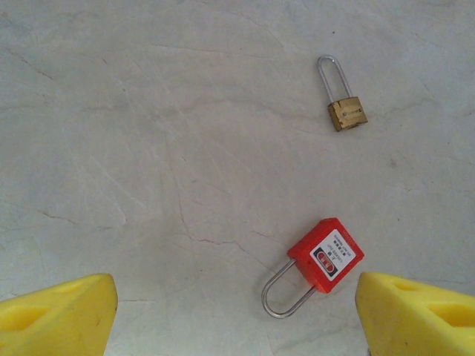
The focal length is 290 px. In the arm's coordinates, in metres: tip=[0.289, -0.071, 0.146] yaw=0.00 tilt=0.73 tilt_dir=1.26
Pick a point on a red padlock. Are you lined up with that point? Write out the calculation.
Red padlock: at (327, 252)
Spot straight below the gripper: (187, 266)
Offset right in the image: about 0.102 m
Offset up in the image: about 0.010 m
Image right, in the arm's axes = (cos(yaw), sin(yaw)) = (cos(0.00), sin(0.00)) = (1.000, 0.000)
Image up, in the arm's axes = (-sin(yaw), cos(yaw)) = (0.000, 1.000)
Move = offset right * image right + offset up * image up = 0.102 * (1.000, 0.000) + 0.010 * (0.000, 1.000) = (0.102, 0.010) m
Target = tip + move = (0.289, -0.071) + (0.102, 0.010) = (0.391, -0.061) m
Distance to move = sqrt(0.102^2 + 0.010^2) = 0.102 m
Lined up (within 0.02 m)? 0.102 >= 0.02, so no
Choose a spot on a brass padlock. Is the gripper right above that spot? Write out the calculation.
Brass padlock: at (346, 113)
Spot straight below the gripper: (187, 266)
Offset right in the image: about 0.134 m
Offset up in the image: about 0.129 m
Image right, in the arm's axes = (cos(yaw), sin(yaw)) = (cos(0.00), sin(0.00)) = (1.000, 0.000)
Image up, in the arm's axes = (-sin(yaw), cos(yaw)) = (0.000, 1.000)
Move = offset right * image right + offset up * image up = 0.134 * (1.000, 0.000) + 0.129 * (0.000, 1.000) = (0.134, 0.129) m
Target = tip + move = (0.289, -0.071) + (0.134, 0.129) = (0.423, 0.058) m
Distance to move = sqrt(0.134^2 + 0.129^2) = 0.186 m
Lined up (within 0.02 m)? 0.186 >= 0.02, so no
